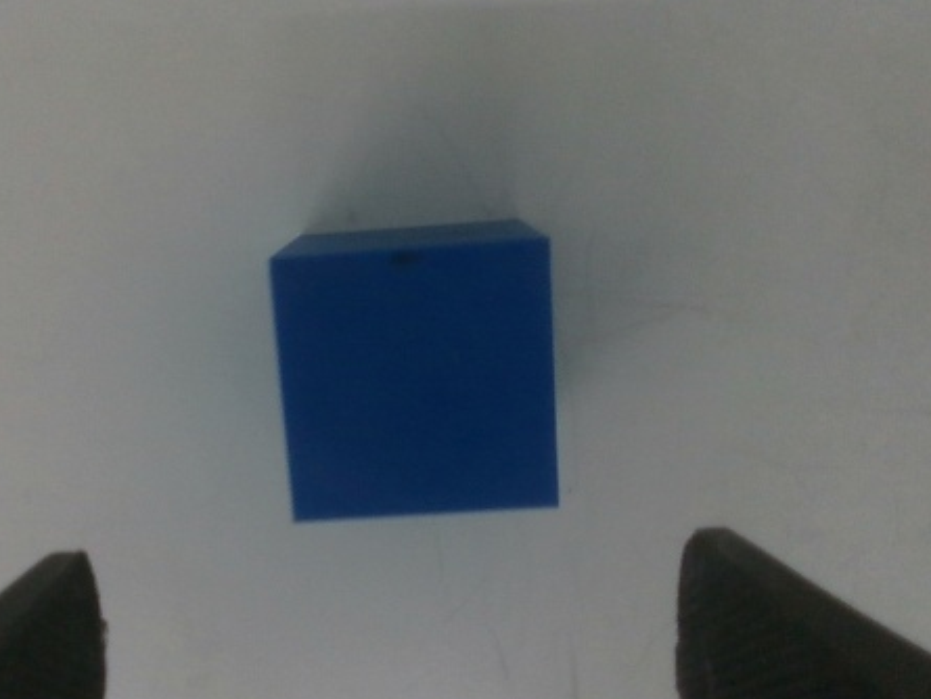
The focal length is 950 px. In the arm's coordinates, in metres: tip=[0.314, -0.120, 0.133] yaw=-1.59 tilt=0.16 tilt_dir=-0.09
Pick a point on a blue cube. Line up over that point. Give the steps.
Blue cube: at (415, 371)
Spot straight below the gripper: (386, 481)
Gap right in the picture ~ 0.006 m
Gap up in the picture ~ 0.020 m
Picture right, in the arm's axes = (cos(yaw), sin(yaw)) = (cos(-1.59), sin(-1.59)) = (-0.019, -1.000)
Picture up, in the arm's axes = (-sin(yaw), cos(yaw)) = (1.000, -0.019)
Move = gap right * picture right + gap up * picture up = 0.006 * (-0.019, -1.000) + 0.020 * (1.000, -0.019) = (0.020, -0.006) m
New position = tip + move = (0.314, -0.120) + (0.020, -0.006) = (0.334, -0.126) m
Distance to move = sqrt(0.020**2 + (-0.006)**2) = 0.021 m
Lined up before moving (within 0.02 m)? 0.021 >= 0.02, so no
